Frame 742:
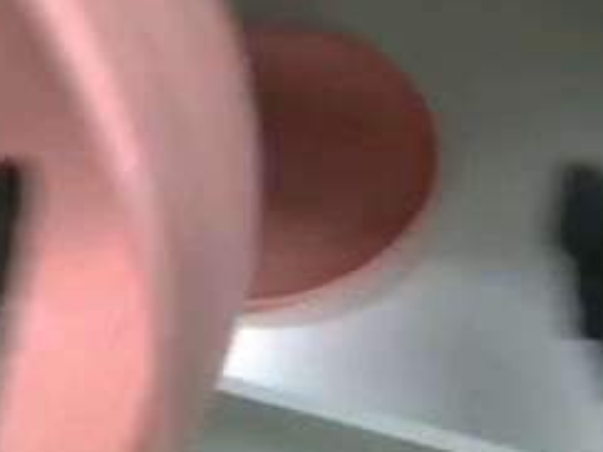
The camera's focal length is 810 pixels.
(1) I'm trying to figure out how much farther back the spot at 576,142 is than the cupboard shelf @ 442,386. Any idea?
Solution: 5.6 cm
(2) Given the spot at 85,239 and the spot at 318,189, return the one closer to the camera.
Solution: The spot at 85,239
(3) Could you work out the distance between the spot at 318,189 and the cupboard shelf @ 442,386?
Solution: 9.1 cm
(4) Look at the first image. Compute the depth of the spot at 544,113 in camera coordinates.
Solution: 36.8 cm
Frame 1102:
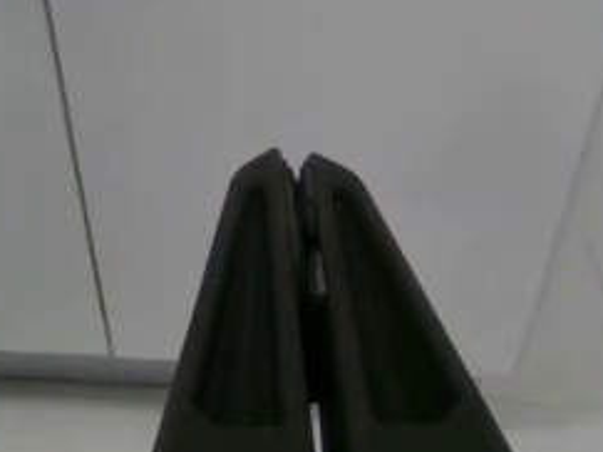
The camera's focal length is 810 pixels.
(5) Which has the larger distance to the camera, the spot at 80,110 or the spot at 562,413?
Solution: The spot at 562,413
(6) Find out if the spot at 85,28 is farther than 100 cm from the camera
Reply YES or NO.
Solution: NO
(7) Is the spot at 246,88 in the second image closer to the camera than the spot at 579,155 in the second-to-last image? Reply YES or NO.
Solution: NO
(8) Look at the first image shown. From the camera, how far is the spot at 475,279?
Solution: 32.3 cm
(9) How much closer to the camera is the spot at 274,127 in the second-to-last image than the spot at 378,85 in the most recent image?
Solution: 22.2 cm
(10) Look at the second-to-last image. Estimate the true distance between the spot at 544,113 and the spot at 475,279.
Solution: 9.3 cm
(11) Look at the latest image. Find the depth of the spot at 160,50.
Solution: 55.6 cm
